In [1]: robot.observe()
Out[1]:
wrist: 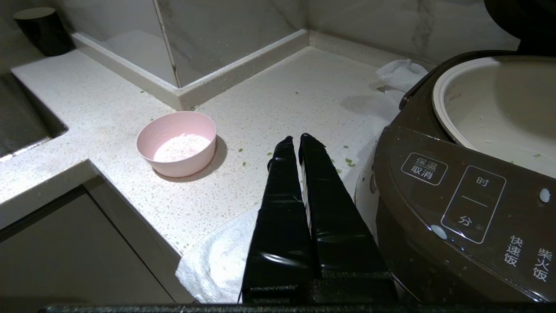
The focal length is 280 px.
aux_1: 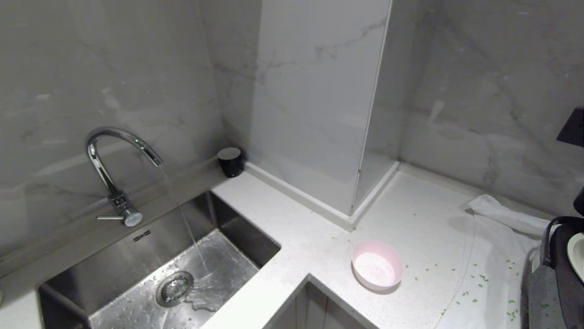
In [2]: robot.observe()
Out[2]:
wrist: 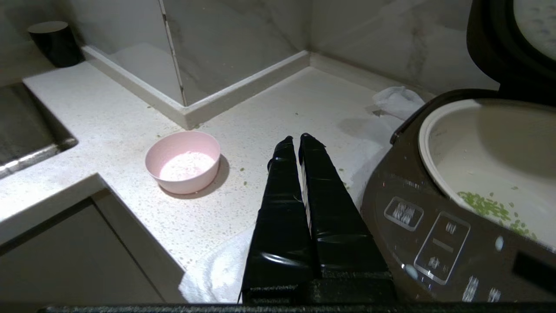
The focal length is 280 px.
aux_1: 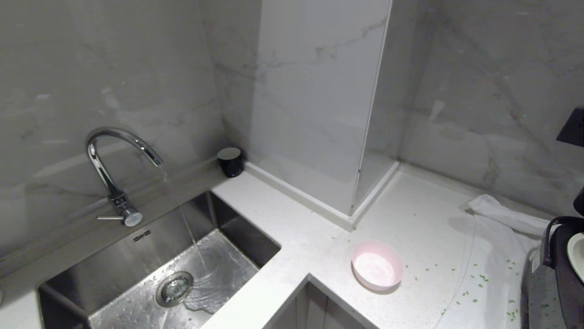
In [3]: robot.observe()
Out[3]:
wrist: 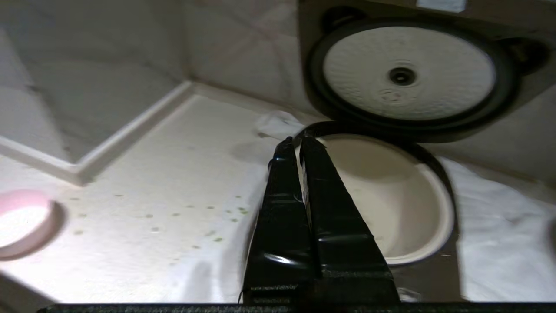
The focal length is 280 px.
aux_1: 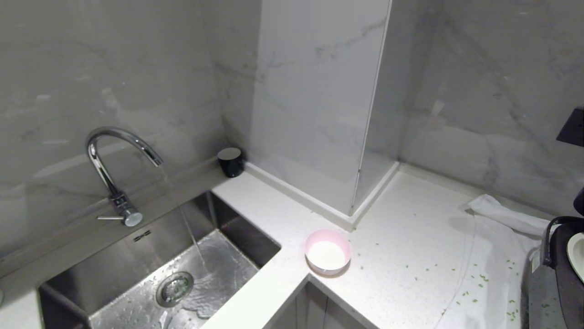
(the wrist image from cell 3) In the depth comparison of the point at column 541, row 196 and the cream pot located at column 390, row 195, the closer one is the cream pot located at column 390, row 195.
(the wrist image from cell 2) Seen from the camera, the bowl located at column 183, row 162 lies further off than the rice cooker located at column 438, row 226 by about 31.6 cm.
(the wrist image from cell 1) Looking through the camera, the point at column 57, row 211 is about 47.0 cm away.
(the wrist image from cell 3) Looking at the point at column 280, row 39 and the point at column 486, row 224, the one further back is the point at column 280, row 39.
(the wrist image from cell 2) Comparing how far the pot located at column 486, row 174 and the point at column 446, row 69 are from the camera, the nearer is the pot located at column 486, row 174.
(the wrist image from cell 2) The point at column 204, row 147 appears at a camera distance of 50.5 cm.
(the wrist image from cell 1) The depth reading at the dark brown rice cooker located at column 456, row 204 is 14.5 cm.
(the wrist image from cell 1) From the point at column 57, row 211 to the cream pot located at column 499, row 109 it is 67.6 cm.
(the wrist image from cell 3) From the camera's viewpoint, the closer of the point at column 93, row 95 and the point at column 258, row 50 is the point at column 93, row 95.
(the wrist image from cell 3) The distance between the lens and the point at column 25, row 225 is 49.0 cm.
